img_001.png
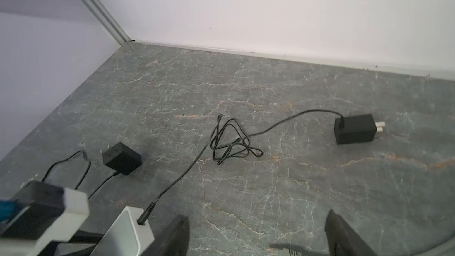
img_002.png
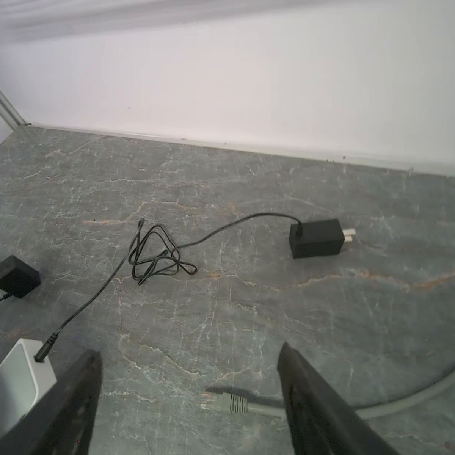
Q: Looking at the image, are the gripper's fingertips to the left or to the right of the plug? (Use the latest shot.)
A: Left.
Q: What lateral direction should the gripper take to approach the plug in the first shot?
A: Right.
